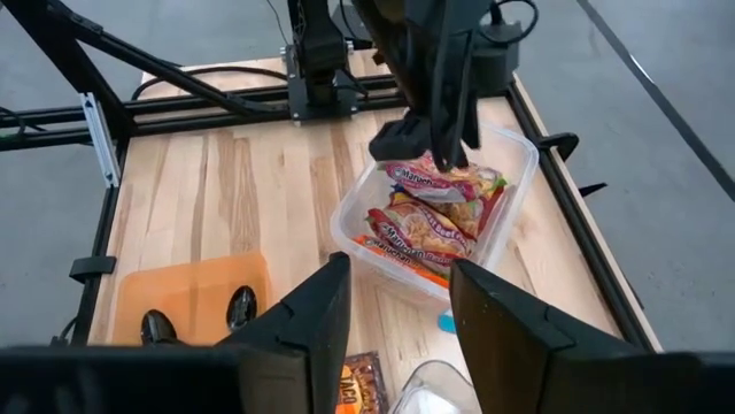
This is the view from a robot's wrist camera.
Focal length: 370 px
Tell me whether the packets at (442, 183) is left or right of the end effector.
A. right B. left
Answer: A.
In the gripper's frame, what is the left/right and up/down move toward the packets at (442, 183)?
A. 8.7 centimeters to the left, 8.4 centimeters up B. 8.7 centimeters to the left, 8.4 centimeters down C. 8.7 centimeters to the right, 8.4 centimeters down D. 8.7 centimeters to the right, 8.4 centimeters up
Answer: C.
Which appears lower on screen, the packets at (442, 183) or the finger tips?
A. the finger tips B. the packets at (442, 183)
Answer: A.
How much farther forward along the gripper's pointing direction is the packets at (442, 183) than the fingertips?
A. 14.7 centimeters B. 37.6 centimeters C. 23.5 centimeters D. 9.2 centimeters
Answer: B.
